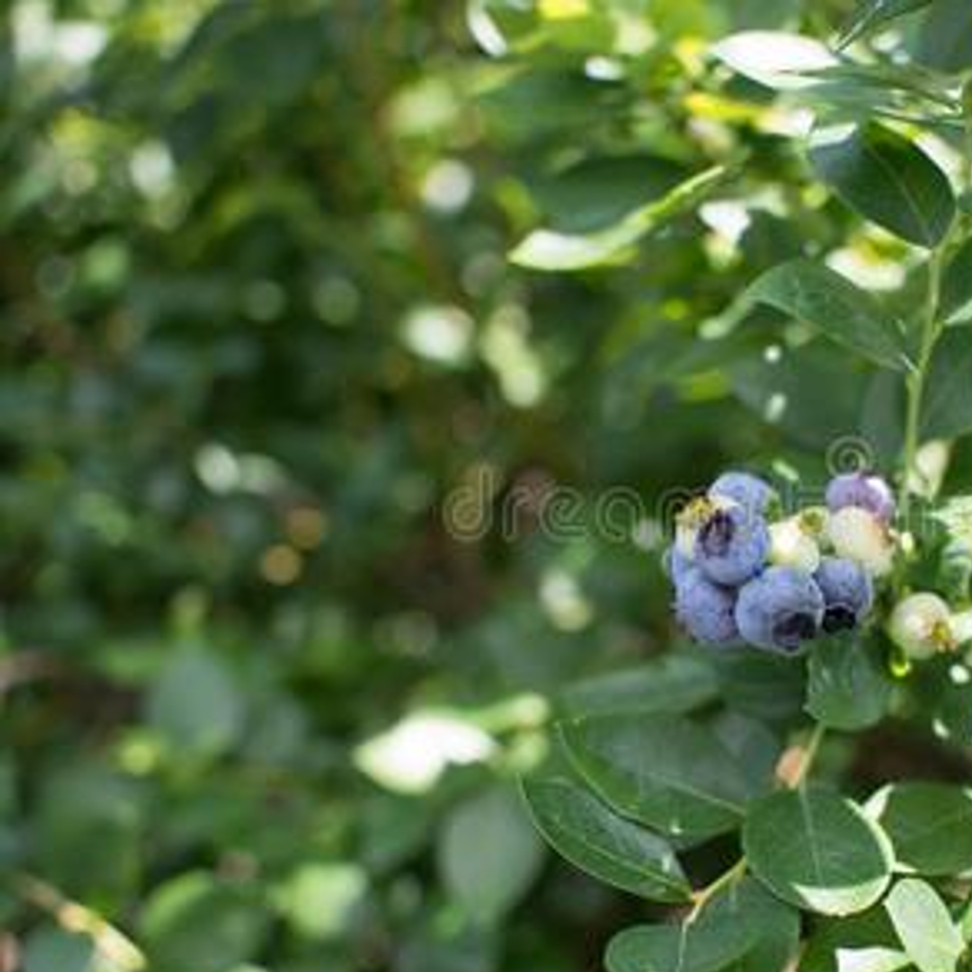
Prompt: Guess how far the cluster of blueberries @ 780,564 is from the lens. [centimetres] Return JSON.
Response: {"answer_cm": 42.0}

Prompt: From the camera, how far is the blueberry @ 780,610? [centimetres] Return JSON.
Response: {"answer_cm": 41.6}

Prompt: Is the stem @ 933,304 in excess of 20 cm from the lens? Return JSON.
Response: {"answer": true}

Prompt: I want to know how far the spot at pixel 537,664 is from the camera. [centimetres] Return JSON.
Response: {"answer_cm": 64.2}

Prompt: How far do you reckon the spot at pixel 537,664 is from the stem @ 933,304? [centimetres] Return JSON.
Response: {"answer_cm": 22.8}

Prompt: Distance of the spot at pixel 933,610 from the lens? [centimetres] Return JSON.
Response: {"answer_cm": 43.3}

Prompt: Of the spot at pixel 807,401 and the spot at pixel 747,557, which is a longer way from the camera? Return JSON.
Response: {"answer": "spot at pixel 807,401"}

